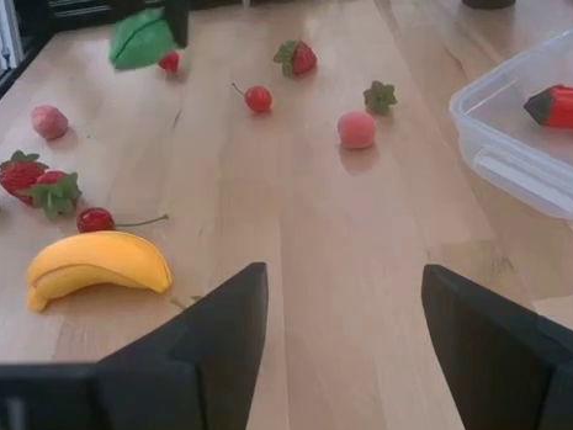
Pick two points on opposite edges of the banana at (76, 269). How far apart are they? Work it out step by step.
Physical span ≈ 8.8 cm
Edge pixels: (26, 278), (162, 256)
Apparent span = √((162 − 26)² + (278 − 256)²) = 138 px
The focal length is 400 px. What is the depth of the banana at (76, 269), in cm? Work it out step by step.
Distance = focal length × physical span / apparent span = 400 × 8.8 / 138 = 25.5 cm
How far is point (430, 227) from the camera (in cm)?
26.9
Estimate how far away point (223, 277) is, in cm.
26.0
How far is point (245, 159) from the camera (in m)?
0.34
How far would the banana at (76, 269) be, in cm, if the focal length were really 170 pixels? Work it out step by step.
Distance = focal length × physical span / apparent span = 170 × 8.8 / 138 = 10.8 cm
